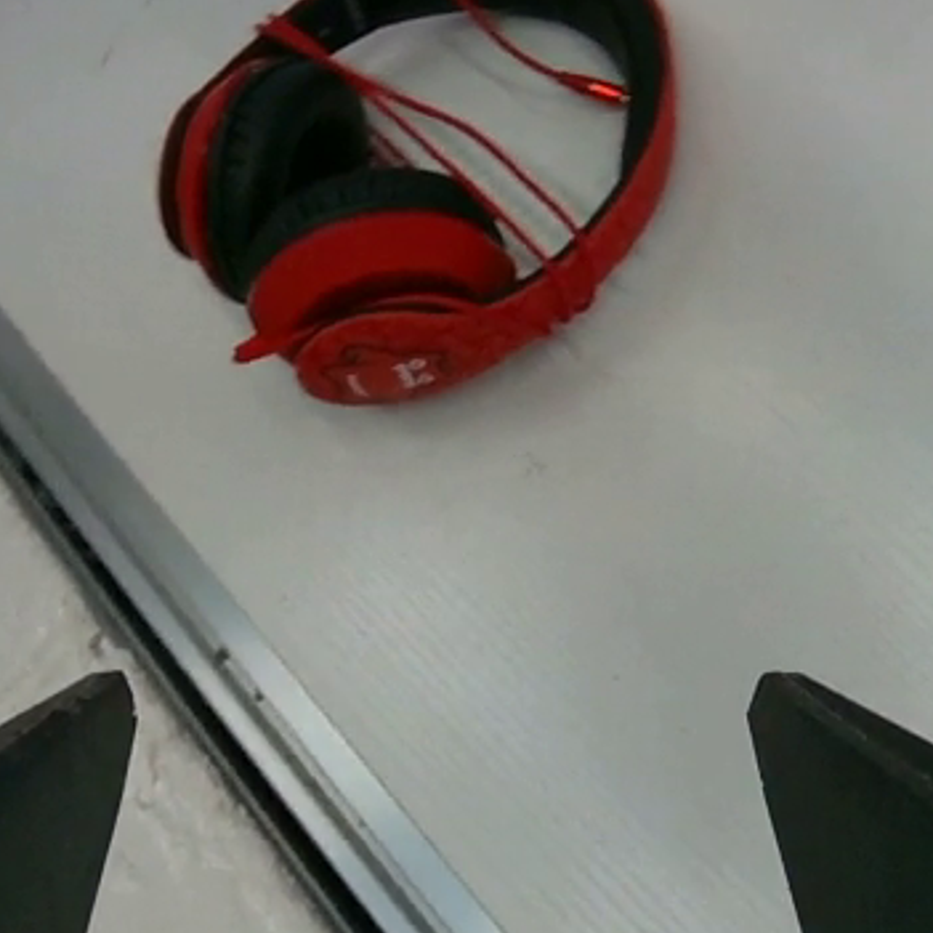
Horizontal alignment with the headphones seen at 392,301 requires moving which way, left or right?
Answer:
I'm going with left.
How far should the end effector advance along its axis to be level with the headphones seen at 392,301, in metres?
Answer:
0.177 m in the pointing direction.
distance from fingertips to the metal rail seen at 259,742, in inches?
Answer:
About 9.8 in.
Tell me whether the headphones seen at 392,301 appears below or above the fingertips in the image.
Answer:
In the image, the headphones seen at 392,301 is above the fingertips.
